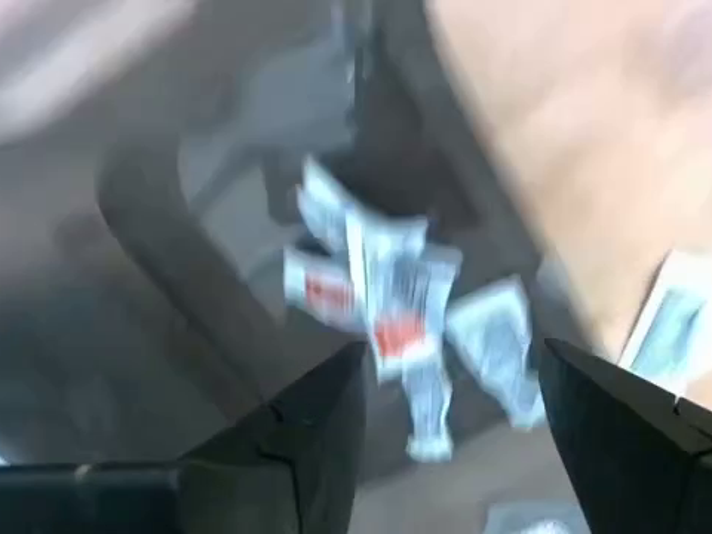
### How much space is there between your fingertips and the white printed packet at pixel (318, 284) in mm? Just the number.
88

